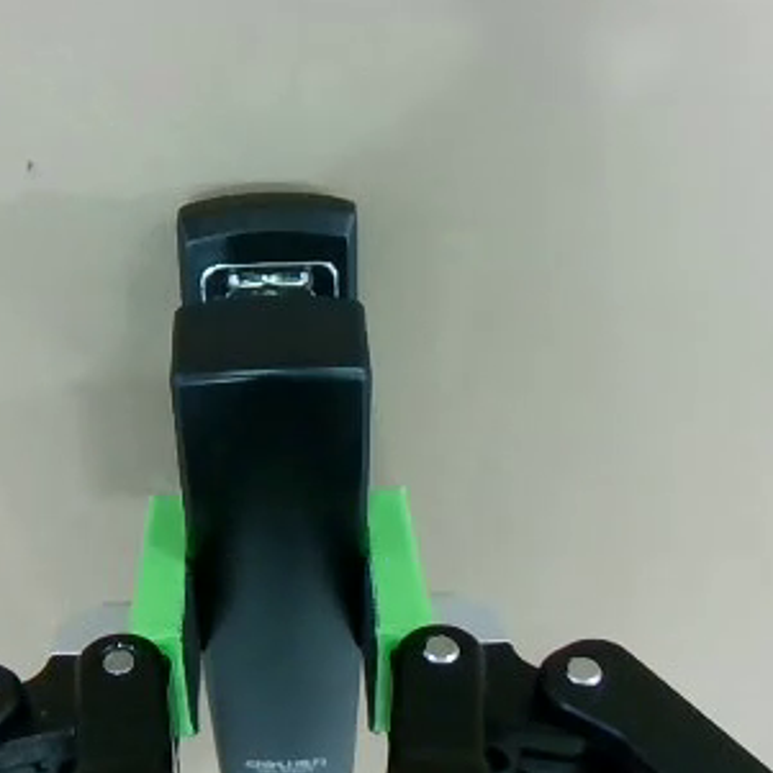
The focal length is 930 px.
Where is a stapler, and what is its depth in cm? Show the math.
Position in the image: (268, 425)
Edges: (181, 493), (369, 487)
Apparent size = √((369 - 181)² + (493 - 487)²) = 188 px
Real size ≈ 2.5 cm
Depth = focal length · real size / apparent size = 930 · 2.5 / 188 = 12.4 cm
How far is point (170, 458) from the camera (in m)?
0.191
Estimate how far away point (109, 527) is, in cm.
19.7
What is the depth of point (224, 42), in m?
0.163
